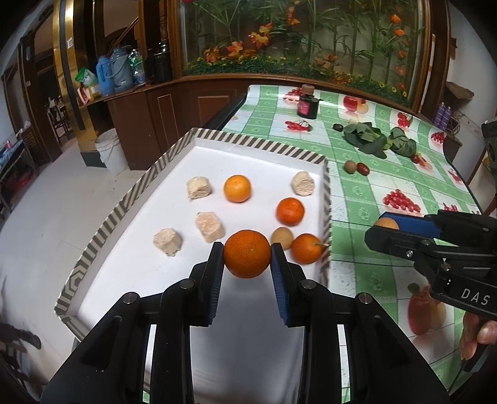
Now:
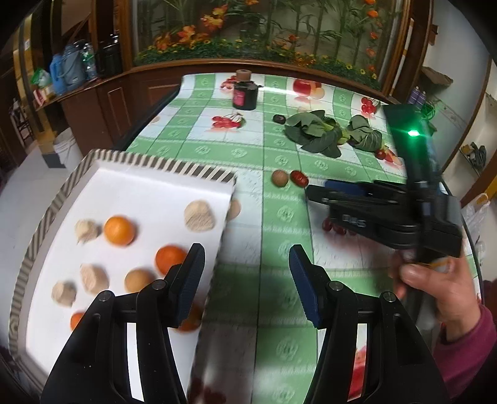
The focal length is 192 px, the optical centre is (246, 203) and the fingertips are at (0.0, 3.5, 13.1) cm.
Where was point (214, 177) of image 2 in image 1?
[309, 159]
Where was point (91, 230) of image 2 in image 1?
[207, 186]
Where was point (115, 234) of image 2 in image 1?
[237, 189]
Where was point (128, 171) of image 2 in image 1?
[229, 150]
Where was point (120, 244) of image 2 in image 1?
[234, 201]
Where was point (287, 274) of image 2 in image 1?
[367, 229]
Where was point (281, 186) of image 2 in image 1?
[351, 173]
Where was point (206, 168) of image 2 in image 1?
[304, 151]
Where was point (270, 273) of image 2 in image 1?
[356, 227]
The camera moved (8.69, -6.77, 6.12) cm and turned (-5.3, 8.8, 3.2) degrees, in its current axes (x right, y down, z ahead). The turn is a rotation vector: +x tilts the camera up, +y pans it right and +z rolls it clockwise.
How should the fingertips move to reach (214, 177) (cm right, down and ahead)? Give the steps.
Match in image 1: (309, 159)
Lens distortion: too large to triangulate
Depth by eye: about 22.1 cm
Right of the camera = (x - centre x) * depth / focal length = (214 - 246) * 22.1 / 192 = -3.7 cm
Down from the camera = (y - centre y) * depth / focal length = (177 - 203) * 22.1 / 192 = -3.0 cm
From the fingertips = (right, down, depth) - fingertips = (-3.7, -3.0, 22.1) - (0.0, 3.5, 13.1) = (-3.7, -6.5, 9.0) cm
Between the fingers? no
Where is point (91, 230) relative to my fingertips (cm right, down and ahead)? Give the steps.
Match in image 1: (207, 186)
Lens distortion: too large to triangulate
Depth by eye: about 15.9 cm
Right of the camera: about -17.0 cm
Down from the camera: about 3.0 cm
From the fingertips = (right, down, depth) - fingertips = (-17.0, 3.0, 15.9) - (0.0, 3.5, 13.1) = (-17.0, -0.5, 2.8) cm
Between the fingers? no
